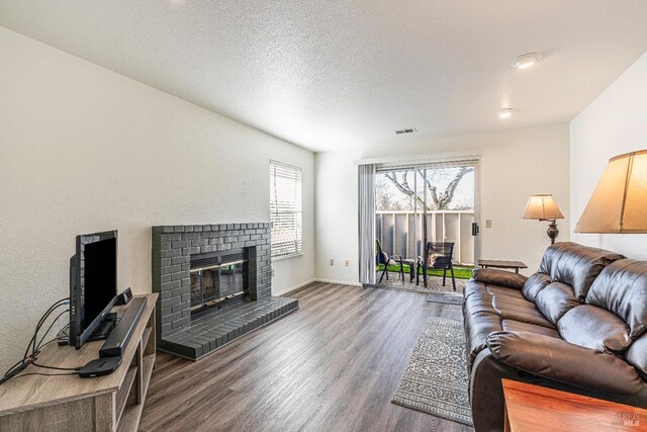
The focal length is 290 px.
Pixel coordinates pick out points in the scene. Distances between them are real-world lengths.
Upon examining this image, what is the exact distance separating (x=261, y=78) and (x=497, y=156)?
3643 mm

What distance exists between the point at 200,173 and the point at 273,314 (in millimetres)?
1876

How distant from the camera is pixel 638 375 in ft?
4.18

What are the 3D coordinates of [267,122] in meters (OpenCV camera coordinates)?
(-0.75, -1.24, 3.91)

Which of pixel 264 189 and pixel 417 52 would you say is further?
pixel 264 189

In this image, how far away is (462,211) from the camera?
208 inches

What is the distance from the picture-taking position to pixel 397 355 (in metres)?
2.71

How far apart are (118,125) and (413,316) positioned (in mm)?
3825

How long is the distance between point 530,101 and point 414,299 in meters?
2.98

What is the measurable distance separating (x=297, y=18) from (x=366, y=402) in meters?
2.58

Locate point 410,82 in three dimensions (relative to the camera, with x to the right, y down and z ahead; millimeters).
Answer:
(822, -1255, 2760)

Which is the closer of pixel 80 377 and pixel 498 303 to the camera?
pixel 80 377

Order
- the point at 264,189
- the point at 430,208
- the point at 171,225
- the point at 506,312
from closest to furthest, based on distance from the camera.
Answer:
1. the point at 506,312
2. the point at 171,225
3. the point at 264,189
4. the point at 430,208

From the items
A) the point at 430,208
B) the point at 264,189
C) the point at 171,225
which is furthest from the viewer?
the point at 430,208

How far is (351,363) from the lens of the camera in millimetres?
2570

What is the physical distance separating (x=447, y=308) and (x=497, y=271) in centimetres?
103

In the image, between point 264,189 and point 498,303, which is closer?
point 498,303

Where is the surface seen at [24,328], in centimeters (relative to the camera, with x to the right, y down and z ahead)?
(-207, 78, 203)

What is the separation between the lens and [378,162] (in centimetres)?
513

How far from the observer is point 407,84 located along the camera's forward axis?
280 cm

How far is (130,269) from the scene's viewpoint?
2.71 metres

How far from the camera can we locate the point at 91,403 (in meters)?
1.28

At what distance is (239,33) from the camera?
6.60 ft
